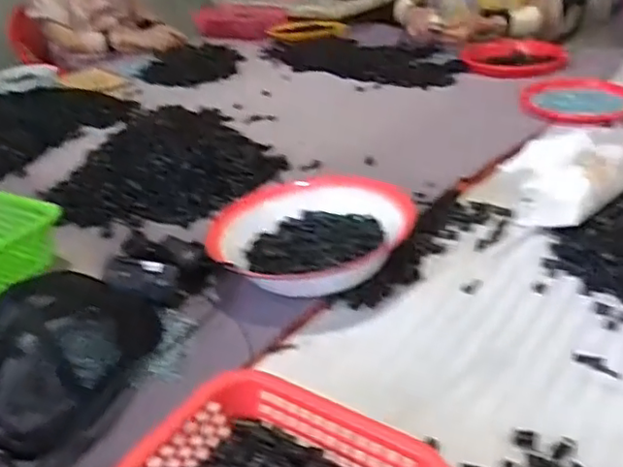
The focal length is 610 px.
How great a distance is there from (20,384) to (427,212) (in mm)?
577

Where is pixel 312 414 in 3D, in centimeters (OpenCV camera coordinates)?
(0.1, 14.6, 49.1)

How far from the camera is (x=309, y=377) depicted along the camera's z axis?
0.60 m

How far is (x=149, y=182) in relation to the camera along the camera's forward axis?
3.104 ft

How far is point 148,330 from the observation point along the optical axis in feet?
2.27

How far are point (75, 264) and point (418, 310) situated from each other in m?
0.47

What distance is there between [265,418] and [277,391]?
0.02 meters

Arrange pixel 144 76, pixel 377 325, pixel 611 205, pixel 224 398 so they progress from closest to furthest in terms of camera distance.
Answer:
pixel 224 398
pixel 377 325
pixel 611 205
pixel 144 76

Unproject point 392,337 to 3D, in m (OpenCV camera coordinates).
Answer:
(0.088, 0.113, 0.661)

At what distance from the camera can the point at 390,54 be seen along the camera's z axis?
61.76 inches

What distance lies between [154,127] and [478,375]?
69.7 cm

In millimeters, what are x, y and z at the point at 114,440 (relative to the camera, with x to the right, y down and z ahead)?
(-181, 191, 562)

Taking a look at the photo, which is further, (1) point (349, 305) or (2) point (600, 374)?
(1) point (349, 305)

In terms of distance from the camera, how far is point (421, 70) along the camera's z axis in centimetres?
146.3

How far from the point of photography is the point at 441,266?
756 mm

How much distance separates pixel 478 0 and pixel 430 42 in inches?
11.87

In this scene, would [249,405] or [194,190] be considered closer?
[249,405]

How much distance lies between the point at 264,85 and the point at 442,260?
863mm

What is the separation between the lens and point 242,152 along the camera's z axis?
104.1cm

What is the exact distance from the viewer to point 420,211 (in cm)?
90.1

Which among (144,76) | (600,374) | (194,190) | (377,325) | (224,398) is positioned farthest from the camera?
(144,76)

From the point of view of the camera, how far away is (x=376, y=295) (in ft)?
2.35

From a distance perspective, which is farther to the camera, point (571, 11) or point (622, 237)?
point (571, 11)
